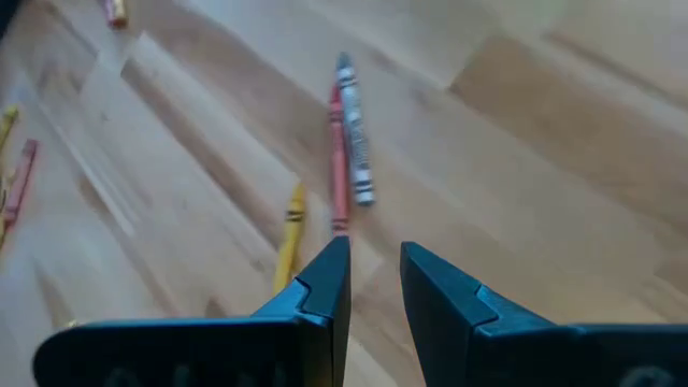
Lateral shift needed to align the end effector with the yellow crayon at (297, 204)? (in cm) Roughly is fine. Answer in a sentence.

Taken left-right from the claw, the yellow crayon at (297, 204) is located 4 cm left.

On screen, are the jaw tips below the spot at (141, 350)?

No.

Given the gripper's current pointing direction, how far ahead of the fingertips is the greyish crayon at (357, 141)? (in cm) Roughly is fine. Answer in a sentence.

Looking down the gripper's axis, the fingertips are behind the greyish crayon at (357, 141) by 10 cm.

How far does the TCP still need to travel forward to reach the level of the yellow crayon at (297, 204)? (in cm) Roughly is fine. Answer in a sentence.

Moving straight along its axis, the tool tip reaches the level of the yellow crayon at (297, 204) after 10 cm.

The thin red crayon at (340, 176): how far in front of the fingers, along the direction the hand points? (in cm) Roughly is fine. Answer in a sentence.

In the gripper's forward direction, the gap from the tips to the thin red crayon at (340, 176) measures 9 cm.

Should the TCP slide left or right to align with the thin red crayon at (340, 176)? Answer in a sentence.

Aligning the TCP with the thin red crayon at (340, 176) requires a shift to the left.

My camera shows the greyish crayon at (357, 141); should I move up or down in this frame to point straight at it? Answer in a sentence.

To point straight at the greyish crayon at (357, 141), the robot's hand shifts in its camera picture up.

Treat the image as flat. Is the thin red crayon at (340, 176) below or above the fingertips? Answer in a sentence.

The thin red crayon at (340, 176) appears above the fingertips in the image.

